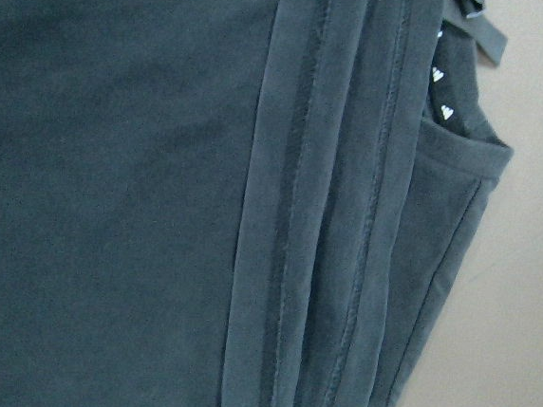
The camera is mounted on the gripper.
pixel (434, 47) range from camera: 20 centimeters
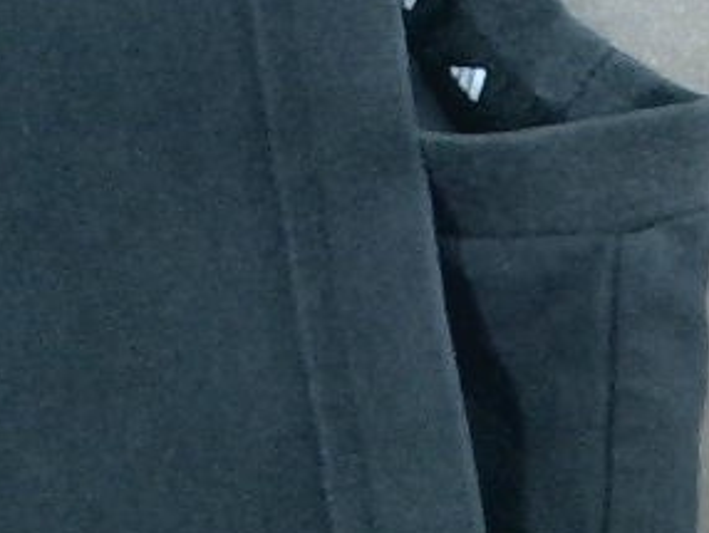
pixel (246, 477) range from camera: 16 centimeters
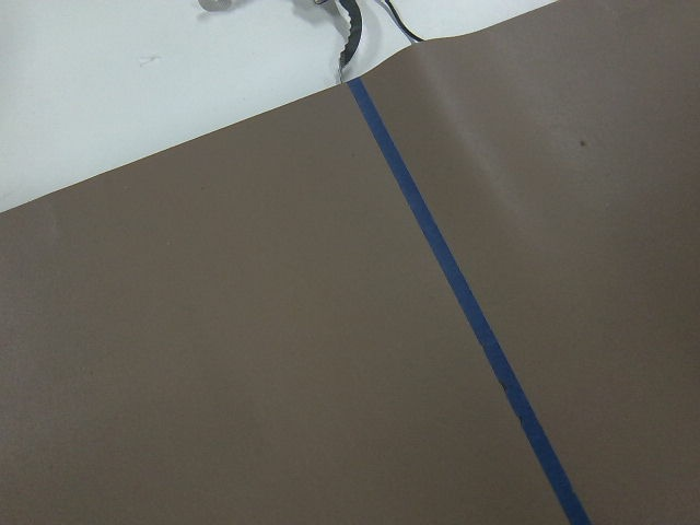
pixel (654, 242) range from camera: 32 centimeters
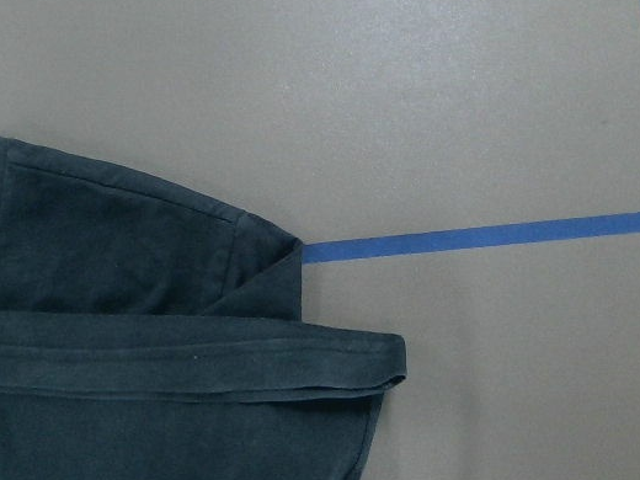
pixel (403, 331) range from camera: 28 centimeters
